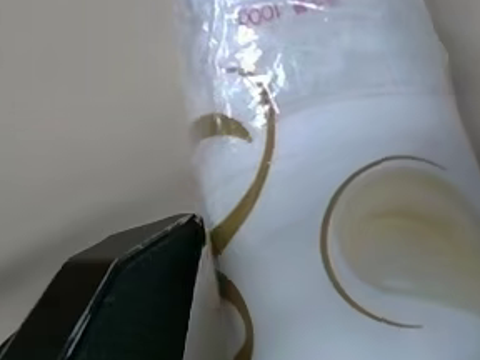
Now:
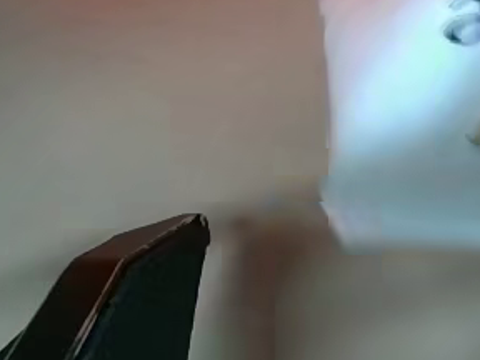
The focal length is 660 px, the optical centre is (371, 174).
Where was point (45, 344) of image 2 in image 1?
on the gripper
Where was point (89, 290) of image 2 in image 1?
on the gripper
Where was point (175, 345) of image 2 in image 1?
on the gripper
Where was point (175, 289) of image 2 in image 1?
on the gripper
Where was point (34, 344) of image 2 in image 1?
on the gripper
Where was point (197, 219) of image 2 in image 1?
on the gripper
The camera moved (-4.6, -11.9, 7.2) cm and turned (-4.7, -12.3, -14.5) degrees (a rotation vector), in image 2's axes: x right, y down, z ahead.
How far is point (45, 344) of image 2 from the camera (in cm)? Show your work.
Match in image 1: it moves with the camera, so can't triangulate
Depth by eye ≈ 6.4 cm
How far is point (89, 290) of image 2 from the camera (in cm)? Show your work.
Match in image 1: it moves with the camera, so can't triangulate
Depth by eye ≈ 7.0 cm
